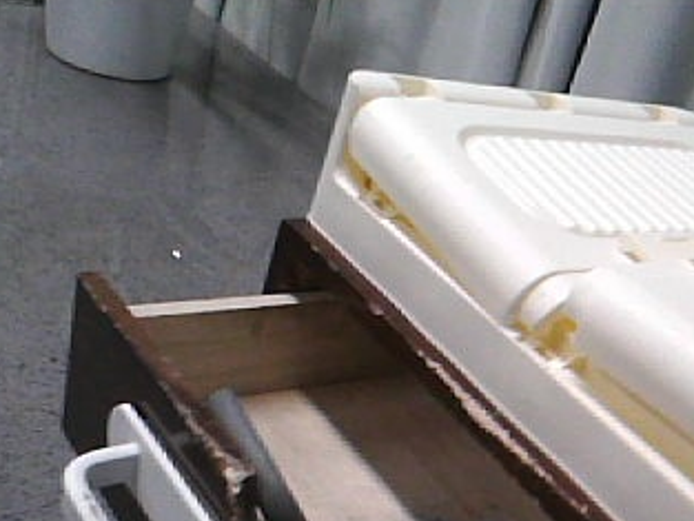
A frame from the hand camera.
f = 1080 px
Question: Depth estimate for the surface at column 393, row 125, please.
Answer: 46.3 cm.

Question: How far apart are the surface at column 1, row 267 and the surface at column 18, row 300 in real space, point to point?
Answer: 4.6 cm.

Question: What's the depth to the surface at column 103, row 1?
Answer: 120.4 cm.

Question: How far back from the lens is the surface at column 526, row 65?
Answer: 115.3 cm.

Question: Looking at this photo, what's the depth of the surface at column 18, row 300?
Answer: 78.6 cm.

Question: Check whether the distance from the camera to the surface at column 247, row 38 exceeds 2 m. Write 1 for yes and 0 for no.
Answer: 0

